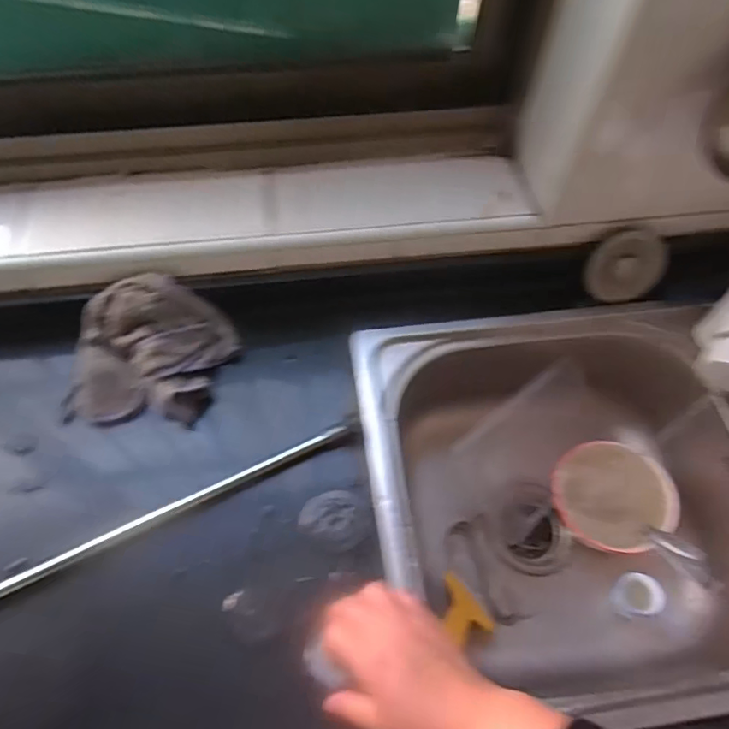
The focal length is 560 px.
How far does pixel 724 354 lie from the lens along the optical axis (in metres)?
0.55

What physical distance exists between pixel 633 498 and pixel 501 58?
50.5cm

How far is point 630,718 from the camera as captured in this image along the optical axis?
1.481ft

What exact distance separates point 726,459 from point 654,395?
0.11m

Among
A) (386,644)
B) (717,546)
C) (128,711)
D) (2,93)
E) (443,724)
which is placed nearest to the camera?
(443,724)

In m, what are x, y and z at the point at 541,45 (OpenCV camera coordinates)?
(0.171, -0.308, 0.540)

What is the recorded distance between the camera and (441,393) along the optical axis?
2.416 ft

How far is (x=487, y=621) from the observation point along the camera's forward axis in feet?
1.99

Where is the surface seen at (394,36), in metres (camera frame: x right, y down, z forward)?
(0.058, -0.623, 1.059)

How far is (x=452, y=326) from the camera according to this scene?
0.61 meters

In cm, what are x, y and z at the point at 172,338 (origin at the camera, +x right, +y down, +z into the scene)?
(-19.4, -2.6, 56.3)

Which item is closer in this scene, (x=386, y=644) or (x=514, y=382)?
(x=386, y=644)

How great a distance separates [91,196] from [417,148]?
0.36 metres

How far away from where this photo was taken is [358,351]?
0.59 m

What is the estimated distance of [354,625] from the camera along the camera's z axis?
41.0cm

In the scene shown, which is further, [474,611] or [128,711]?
[474,611]

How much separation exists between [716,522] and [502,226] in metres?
0.42

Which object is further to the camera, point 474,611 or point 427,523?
point 427,523

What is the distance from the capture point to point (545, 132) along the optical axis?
22.53 inches

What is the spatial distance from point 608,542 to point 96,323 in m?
0.60

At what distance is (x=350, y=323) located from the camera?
78.1 cm

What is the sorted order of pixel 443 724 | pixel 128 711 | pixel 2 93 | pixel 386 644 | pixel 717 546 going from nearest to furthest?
pixel 443 724, pixel 386 644, pixel 128 711, pixel 2 93, pixel 717 546

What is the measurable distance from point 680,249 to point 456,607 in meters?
0.51
